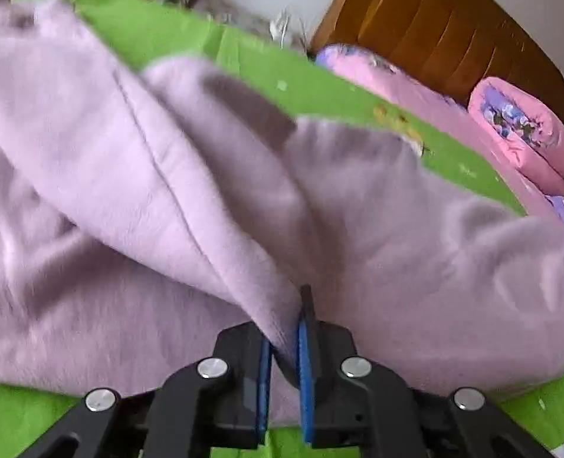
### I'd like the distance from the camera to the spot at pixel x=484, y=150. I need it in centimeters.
That's 119.9 centimeters.

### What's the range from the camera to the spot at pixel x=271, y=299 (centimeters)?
Roughly 10.9 centimeters.

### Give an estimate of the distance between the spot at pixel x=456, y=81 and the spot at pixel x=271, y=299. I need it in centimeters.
The distance is about 183.5 centimeters.

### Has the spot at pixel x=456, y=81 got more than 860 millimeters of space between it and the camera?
yep

